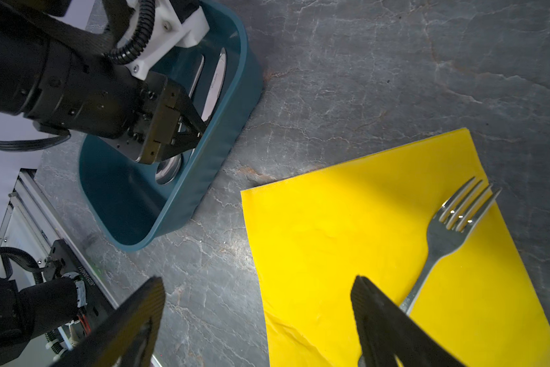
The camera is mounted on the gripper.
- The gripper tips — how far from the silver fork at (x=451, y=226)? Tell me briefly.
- About 16.2 centimeters from the silver fork at (x=451, y=226).
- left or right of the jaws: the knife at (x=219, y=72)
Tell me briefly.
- That's left.
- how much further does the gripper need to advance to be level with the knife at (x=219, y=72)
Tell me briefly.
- The knife at (x=219, y=72) is 22.9 centimeters ahead.
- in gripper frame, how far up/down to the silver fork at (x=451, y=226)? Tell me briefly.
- It's 2.7 centimeters down.
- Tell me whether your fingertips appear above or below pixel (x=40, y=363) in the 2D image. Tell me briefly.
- In the 2D image, the fingertips are above pixel (x=40, y=363).
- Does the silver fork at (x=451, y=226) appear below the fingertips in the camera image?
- No.
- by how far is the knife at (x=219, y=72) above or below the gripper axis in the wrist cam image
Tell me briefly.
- It's 5.7 centimeters up.
